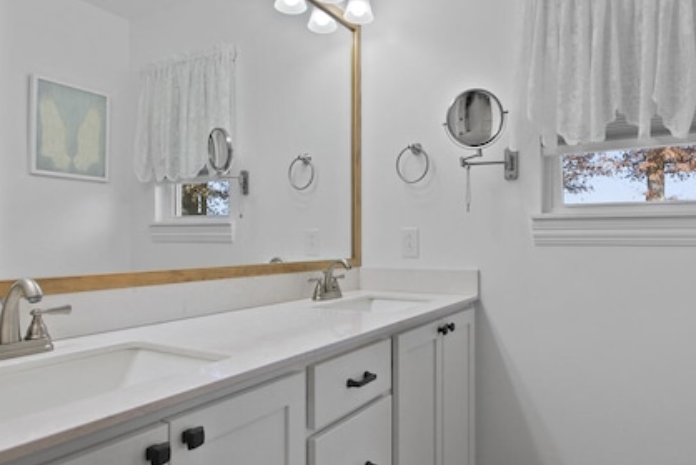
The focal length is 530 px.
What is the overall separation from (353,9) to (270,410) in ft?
5.67

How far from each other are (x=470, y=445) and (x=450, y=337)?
51 centimetres

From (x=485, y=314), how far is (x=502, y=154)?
64 centimetres

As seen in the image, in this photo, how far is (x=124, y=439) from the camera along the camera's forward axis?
783mm

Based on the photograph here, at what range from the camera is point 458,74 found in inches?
85.2

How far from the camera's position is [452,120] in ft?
7.01

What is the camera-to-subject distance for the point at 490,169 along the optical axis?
207 cm

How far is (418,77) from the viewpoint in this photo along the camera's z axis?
226cm

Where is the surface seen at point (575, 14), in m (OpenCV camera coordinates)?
(0.82, -0.78, 1.86)

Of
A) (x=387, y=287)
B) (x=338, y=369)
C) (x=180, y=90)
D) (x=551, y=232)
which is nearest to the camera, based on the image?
(x=338, y=369)

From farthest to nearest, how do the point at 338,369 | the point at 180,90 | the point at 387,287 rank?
the point at 387,287 → the point at 180,90 → the point at 338,369

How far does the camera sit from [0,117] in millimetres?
1195

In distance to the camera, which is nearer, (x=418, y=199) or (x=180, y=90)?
(x=180, y=90)

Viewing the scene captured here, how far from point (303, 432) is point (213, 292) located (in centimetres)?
71

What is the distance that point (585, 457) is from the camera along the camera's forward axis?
6.16 feet

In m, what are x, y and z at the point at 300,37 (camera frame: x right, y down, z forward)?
(-0.19, -0.80, 2.20)

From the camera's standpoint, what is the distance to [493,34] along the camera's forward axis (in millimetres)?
2088

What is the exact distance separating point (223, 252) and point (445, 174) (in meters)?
0.95

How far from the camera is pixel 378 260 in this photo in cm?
235

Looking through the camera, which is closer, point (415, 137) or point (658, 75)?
point (658, 75)

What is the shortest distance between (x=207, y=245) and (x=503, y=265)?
3.65 ft

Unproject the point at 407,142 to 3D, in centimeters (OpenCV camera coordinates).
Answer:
(26, -39, 228)

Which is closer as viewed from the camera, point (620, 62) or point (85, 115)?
point (85, 115)
